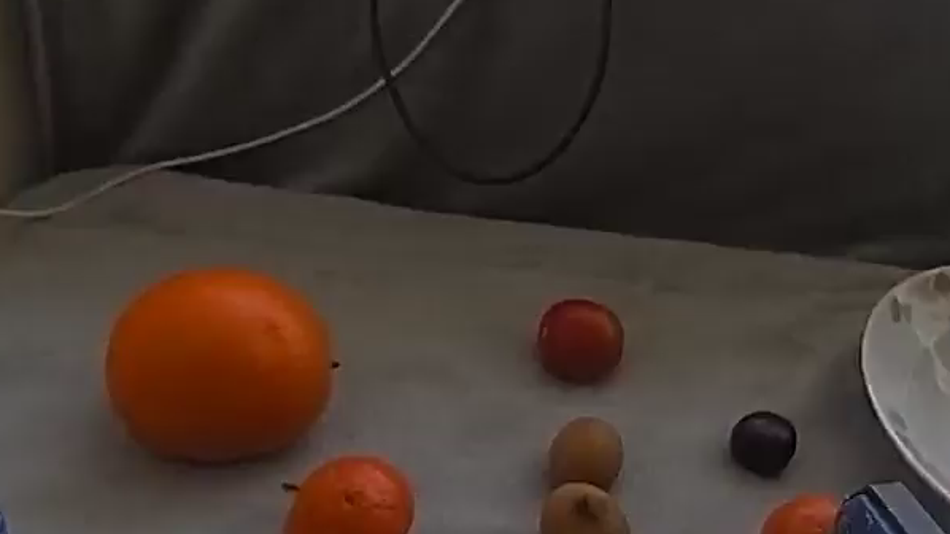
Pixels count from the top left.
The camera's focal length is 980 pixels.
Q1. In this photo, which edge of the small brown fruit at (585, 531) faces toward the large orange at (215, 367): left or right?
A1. left

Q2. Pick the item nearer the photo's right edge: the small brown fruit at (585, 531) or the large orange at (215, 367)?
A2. the small brown fruit

